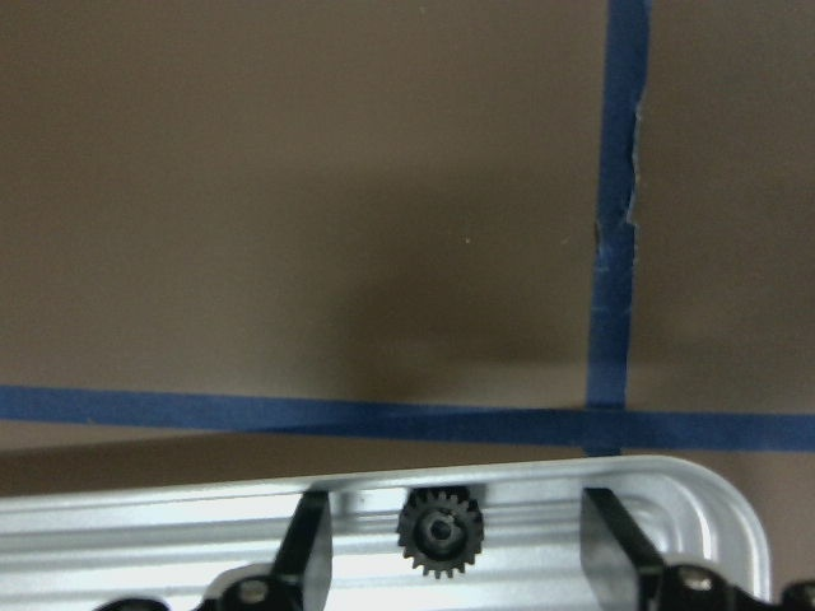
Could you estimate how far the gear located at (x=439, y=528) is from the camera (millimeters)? 146 millimeters
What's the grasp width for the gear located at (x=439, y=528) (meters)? 0.021 meters
